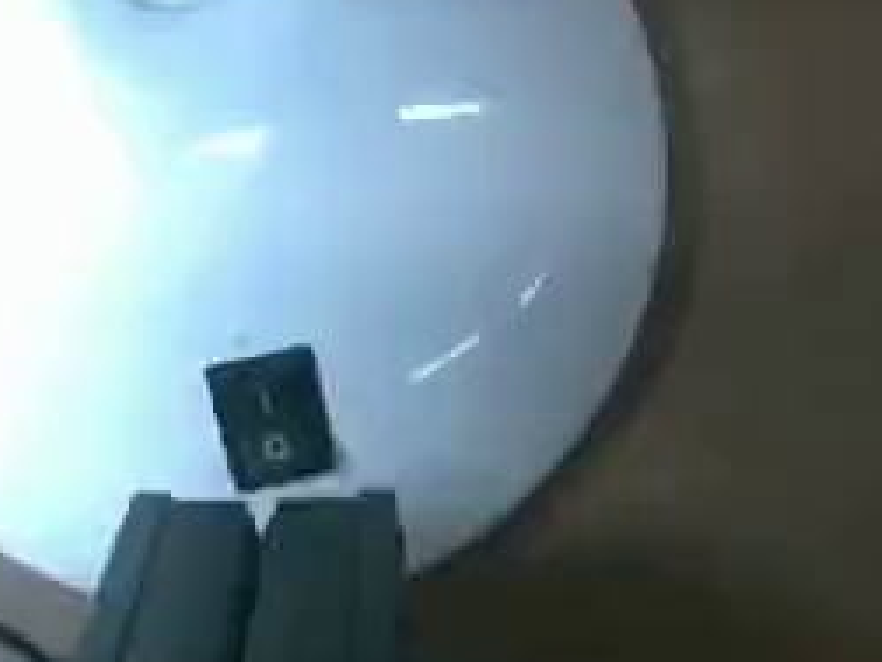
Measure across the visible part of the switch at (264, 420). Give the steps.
Real size ≈ 1.6 cm
Opposite edges: (218, 431), (327, 406)
Size in pixels = sqrt((327 - 218)^2 + (431 - 406)^2) = 112 px
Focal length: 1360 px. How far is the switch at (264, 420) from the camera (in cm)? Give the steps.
Depth = focal length * real size / size in pixels = 1360 * 1.6 / 112 = 19.4 cm
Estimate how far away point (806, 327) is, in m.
0.22
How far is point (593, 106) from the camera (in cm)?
21.3
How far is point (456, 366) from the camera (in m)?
0.21
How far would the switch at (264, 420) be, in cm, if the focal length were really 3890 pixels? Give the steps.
Depth = focal length * real size / size in pixels = 3890 * 1.6 / 112 = 55.6 cm
